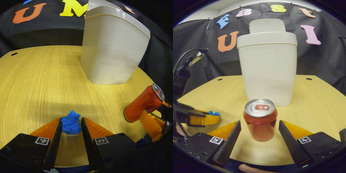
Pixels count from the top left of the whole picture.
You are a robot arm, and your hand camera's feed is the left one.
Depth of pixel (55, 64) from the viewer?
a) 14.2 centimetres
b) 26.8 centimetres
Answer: b) 26.8 centimetres
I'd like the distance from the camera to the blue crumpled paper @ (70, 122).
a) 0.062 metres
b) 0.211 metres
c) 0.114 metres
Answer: c) 0.114 metres
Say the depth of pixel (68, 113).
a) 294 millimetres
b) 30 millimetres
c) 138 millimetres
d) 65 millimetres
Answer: c) 138 millimetres
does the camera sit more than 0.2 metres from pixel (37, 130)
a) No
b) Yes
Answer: a) No
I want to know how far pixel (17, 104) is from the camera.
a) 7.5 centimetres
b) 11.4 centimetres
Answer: b) 11.4 centimetres
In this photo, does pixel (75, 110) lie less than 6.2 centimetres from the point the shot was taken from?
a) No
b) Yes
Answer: a) No
